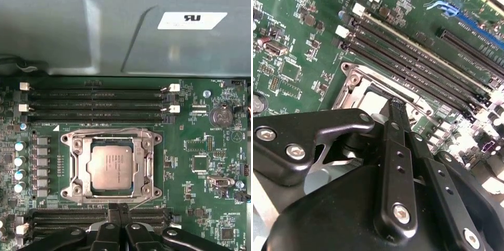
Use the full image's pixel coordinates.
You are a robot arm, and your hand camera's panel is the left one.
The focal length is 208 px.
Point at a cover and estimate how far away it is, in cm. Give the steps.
Location: (77, 168)
Edges: (70, 165), (153, 166)
Size in the image = √((153 - 70)² + (166 - 165)²) = 83 px
True size ≈ 8.3 cm
Distance = focal length · true size / size in the image = 208 · 8.3 / 83 = 20.8 cm
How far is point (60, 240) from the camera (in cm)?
9.2
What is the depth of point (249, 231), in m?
0.230
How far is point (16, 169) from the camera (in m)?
0.209
